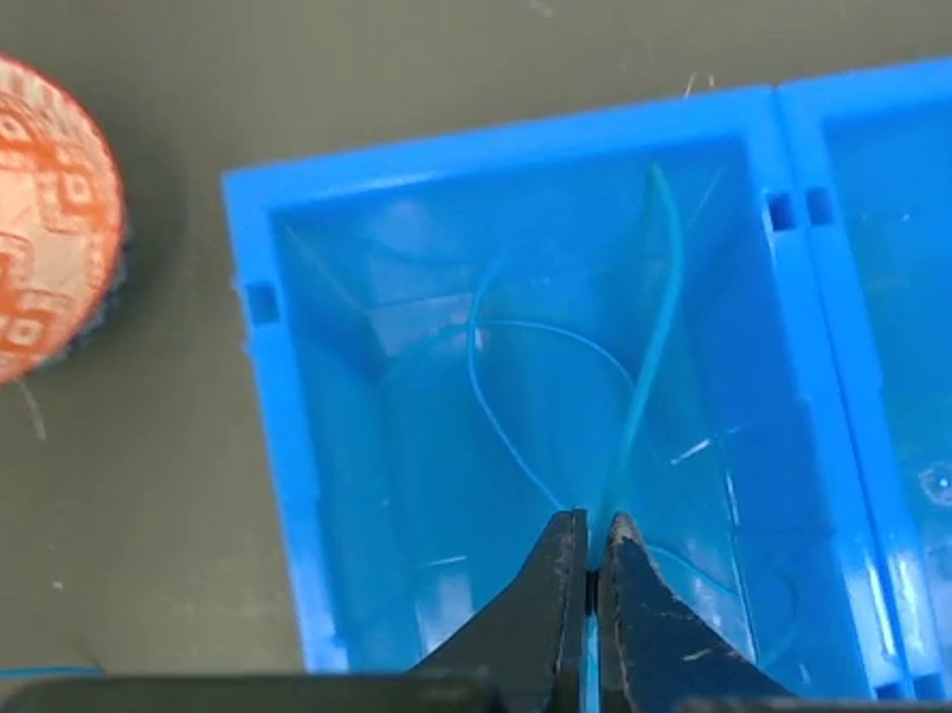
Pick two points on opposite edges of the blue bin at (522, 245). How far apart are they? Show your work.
Actual size ≈ 15.0 cm
Edges: (274, 482), (837, 388)
Size in the image = √((837 − 274)² + (482 − 388)²) = 571 px
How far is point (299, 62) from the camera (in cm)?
34.0
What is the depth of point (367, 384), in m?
0.308
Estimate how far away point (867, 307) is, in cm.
34.1
